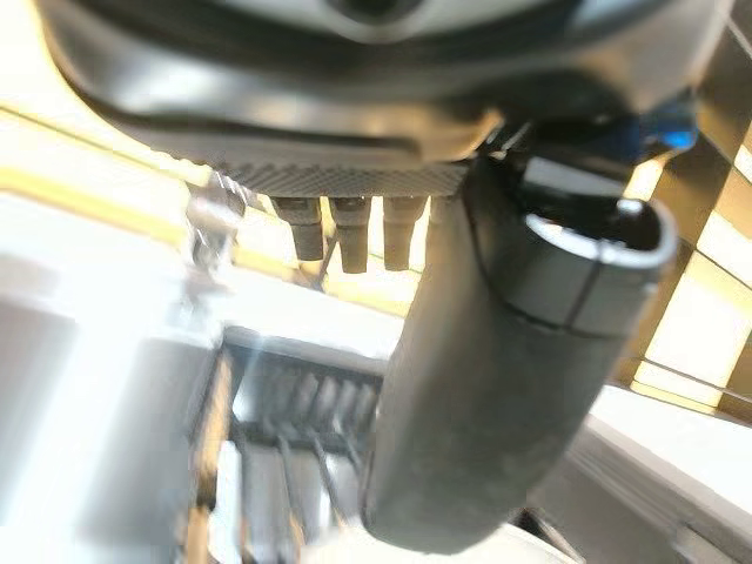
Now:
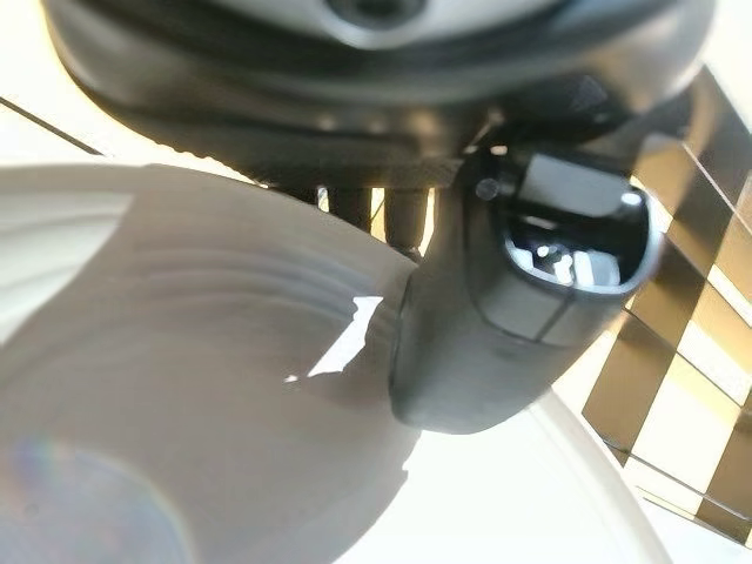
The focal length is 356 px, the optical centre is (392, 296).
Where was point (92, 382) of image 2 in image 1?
out of view
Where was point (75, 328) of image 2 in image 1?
out of view
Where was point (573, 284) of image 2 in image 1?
on the gripper
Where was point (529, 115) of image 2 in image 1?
on the gripper
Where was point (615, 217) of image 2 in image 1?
on the gripper
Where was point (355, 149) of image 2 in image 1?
on the gripper
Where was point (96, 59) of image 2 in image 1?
on the gripper
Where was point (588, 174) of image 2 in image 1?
on the gripper
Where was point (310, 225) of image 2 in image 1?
moved
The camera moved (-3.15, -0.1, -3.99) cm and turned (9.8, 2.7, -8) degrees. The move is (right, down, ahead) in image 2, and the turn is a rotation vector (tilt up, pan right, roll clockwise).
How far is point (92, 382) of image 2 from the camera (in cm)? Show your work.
Same point in image 1: out of view, so can't triangulate
Depth by eye ≈ 7.6 cm
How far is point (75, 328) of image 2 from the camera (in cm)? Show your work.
Same point in image 1: out of view, so can't triangulate
Depth by eye ≈ 7.5 cm
